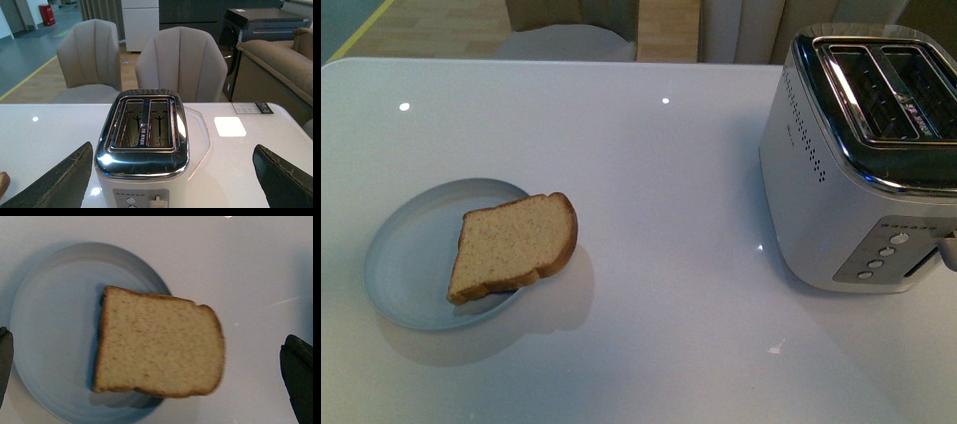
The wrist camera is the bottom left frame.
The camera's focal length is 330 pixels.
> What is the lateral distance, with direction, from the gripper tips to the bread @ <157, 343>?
Right by 1.4 inches.
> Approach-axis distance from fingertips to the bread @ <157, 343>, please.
7.5 inches.
